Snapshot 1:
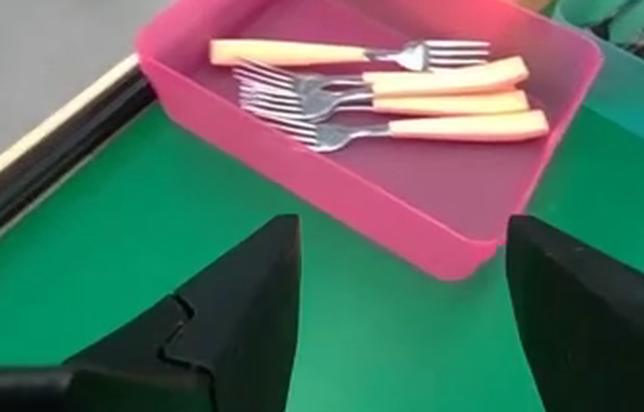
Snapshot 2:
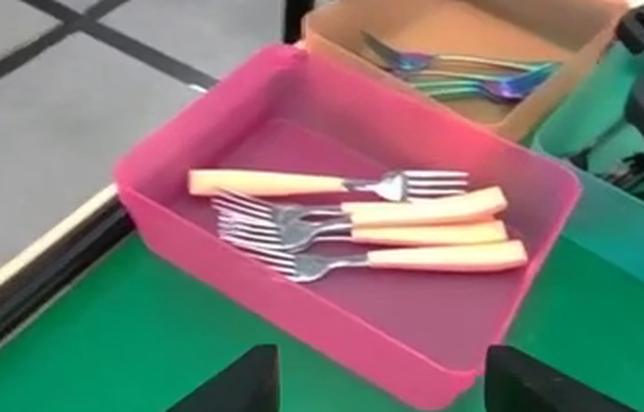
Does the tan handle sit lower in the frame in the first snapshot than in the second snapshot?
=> no
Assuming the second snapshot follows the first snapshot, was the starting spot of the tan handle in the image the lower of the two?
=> no
